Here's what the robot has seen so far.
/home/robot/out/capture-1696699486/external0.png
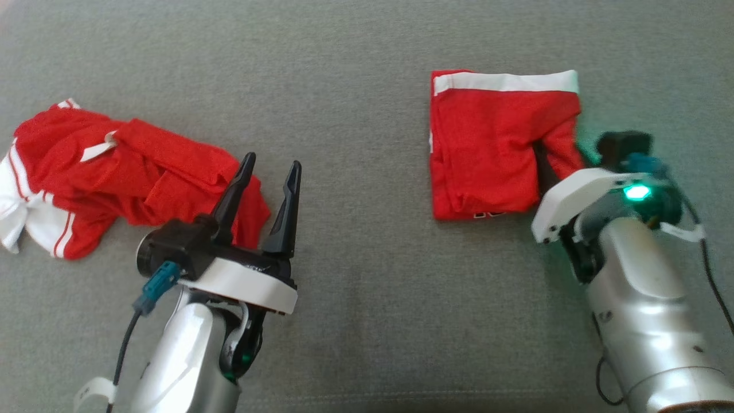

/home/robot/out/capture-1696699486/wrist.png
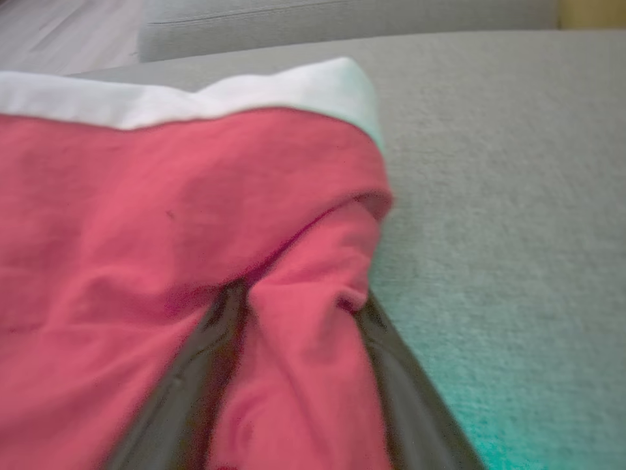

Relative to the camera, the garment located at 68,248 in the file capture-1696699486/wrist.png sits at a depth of 9.0 centimetres.
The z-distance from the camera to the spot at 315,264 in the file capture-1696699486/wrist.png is 8.4 centimetres.
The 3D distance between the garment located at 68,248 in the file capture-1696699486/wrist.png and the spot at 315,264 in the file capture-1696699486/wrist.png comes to 7.4 centimetres.
